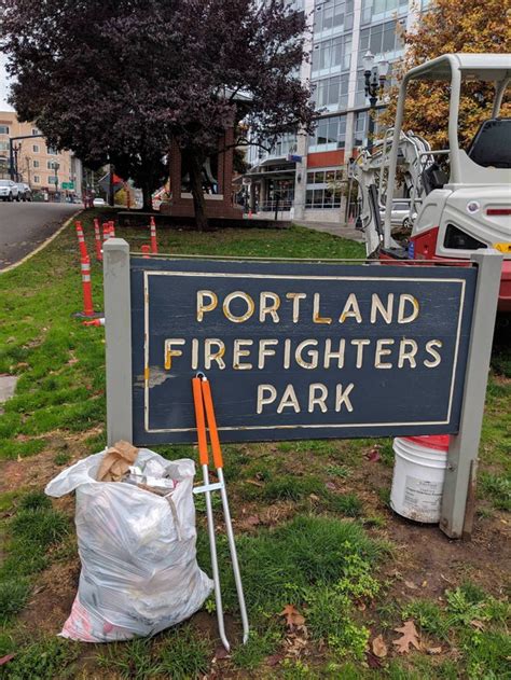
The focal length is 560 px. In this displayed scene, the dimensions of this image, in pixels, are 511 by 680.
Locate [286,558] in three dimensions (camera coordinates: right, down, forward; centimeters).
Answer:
(15, 110, 280)

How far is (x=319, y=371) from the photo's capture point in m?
2.85

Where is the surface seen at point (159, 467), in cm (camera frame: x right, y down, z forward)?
(-44, 57, 253)

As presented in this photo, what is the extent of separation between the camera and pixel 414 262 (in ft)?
9.95

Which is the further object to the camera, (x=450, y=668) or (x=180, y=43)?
(x=180, y=43)

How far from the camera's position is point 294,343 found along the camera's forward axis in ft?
9.12

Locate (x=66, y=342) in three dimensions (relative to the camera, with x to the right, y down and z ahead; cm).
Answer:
(-227, 3, 670)

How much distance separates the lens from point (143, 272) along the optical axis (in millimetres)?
2514

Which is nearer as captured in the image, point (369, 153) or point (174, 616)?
point (174, 616)

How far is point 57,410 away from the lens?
15.7 feet

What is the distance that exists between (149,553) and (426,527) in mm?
1788

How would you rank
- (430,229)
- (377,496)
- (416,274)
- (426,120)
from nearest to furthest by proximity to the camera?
(416,274) → (377,496) → (430,229) → (426,120)

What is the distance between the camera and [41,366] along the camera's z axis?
19.4 ft

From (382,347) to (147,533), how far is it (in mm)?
1483

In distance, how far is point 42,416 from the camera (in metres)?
4.67

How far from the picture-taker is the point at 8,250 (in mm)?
14812

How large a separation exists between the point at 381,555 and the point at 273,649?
33.4 inches

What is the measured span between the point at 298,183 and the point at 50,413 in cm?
4426

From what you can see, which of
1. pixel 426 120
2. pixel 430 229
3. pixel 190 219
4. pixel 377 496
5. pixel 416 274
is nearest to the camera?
pixel 416 274

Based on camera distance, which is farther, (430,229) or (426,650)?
(430,229)

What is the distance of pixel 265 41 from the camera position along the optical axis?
54.6ft

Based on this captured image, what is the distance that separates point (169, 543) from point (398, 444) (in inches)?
62.9

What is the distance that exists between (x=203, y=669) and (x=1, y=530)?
148 cm
